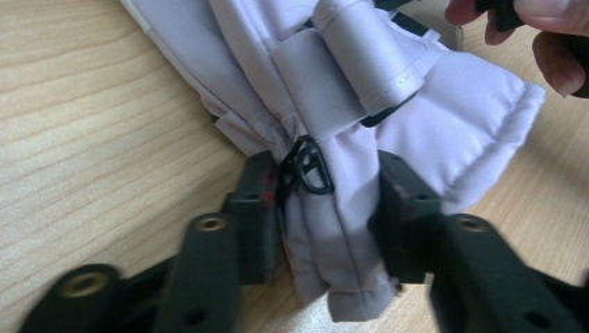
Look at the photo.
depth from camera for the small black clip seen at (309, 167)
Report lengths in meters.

Its depth is about 0.09 m.

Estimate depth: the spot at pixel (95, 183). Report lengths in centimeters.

Approximately 9 cm.

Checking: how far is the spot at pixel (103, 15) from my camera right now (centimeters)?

I'd estimate 12 cm.

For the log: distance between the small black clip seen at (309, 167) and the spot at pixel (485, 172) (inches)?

About 3 in apart.

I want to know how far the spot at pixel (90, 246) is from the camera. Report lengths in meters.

0.09 m.

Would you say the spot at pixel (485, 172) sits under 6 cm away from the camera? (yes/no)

No.

